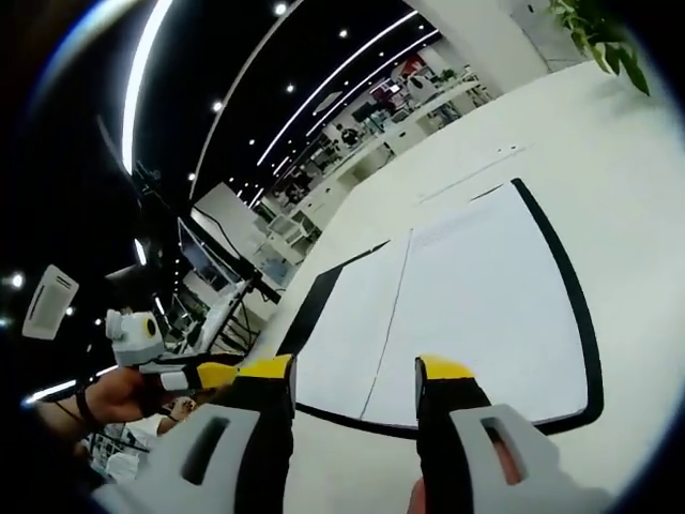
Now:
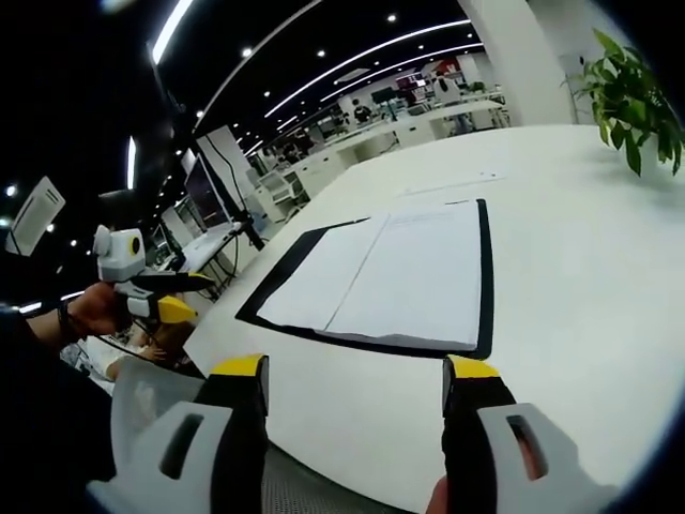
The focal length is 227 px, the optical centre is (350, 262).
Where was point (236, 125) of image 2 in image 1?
[231, 180]
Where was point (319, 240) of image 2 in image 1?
[336, 281]
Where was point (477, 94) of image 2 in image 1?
[451, 82]
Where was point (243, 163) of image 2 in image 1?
[248, 214]
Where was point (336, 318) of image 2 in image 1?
[377, 395]
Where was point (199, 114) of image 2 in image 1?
[191, 176]
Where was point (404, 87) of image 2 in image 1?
[380, 97]
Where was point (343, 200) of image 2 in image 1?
[353, 228]
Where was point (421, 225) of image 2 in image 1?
[456, 233]
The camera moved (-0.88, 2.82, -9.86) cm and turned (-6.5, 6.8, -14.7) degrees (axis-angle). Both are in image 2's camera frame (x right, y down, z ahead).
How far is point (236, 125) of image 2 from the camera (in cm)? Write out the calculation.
Match in image 1: (231, 180)
Lens distortion: too large to triangulate
Depth ≈ 420.9 cm
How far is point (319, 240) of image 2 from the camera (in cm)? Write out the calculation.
Match in image 1: (336, 281)
Lens distortion: small
Corrected for the turn = (336, 281) rotated by (6.5, -6.8, 14.7) degrees = (308, 248)
Shift in x = 308 − 319 = -11 px
Pixels from centre = 308 − 350 = -42 px
Depth = (focal length × move right − pixels from centre × move ahead) / shift = (227 × (-0.88) − (-42) × (-9.86)) / (-11) = (-199.76 − 414.12) / (-11) = -613.88 / (-11) = 55.8 cm
